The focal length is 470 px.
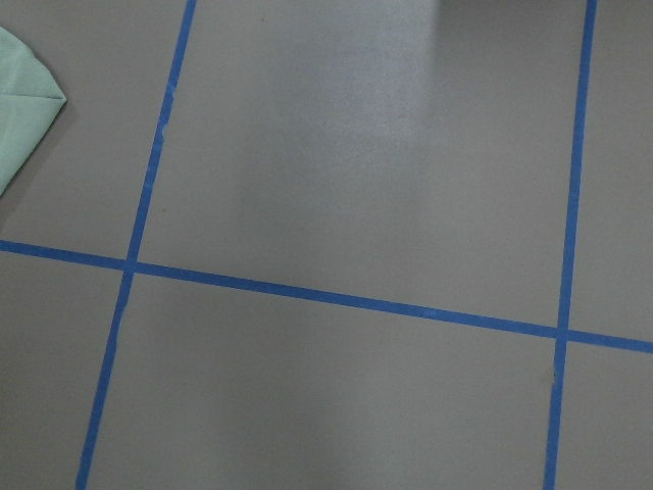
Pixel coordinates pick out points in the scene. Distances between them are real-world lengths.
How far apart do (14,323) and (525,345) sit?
1.524 feet

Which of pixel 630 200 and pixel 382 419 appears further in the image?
pixel 630 200

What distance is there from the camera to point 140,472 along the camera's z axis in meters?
0.409

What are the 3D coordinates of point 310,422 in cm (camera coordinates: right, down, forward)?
(-1.5, 15.7, 41.5)

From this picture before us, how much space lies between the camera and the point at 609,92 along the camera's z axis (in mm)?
461

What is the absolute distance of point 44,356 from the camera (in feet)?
1.393

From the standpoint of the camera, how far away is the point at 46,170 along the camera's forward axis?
0.452 m

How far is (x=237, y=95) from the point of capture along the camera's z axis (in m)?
0.463

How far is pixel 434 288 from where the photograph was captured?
0.433 meters

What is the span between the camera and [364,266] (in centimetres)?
43.6

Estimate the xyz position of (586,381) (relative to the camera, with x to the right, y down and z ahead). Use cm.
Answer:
(23.0, 12.3, 42.0)

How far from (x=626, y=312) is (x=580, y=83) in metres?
0.225

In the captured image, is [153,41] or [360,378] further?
[153,41]

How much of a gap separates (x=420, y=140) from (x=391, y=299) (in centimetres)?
15.6

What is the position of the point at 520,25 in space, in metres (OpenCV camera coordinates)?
(0.194, -0.219, 0.472)

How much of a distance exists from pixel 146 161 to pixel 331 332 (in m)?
0.239

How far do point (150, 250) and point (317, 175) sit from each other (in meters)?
0.172

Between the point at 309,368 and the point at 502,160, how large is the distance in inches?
10.47

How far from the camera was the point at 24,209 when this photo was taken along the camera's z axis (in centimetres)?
44.6

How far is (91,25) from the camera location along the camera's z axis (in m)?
0.475

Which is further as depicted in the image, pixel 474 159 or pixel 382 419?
pixel 474 159
